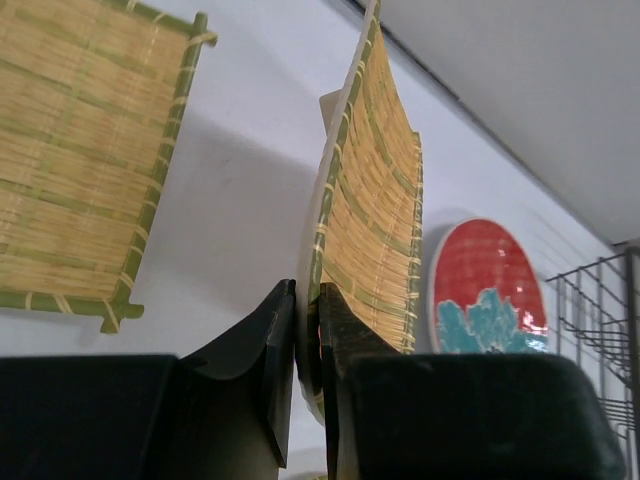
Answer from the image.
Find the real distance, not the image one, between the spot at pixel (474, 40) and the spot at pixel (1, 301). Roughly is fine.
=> about 0.50 m
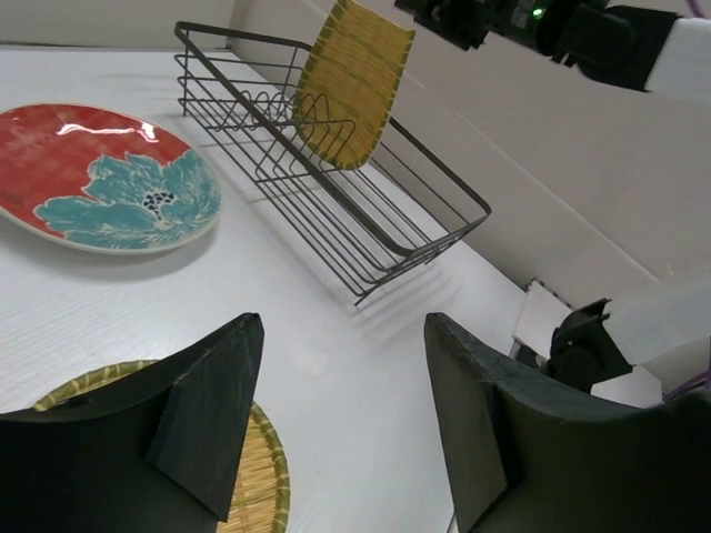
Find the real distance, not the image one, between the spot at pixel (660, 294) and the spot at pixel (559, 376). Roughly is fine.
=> about 0.12 m
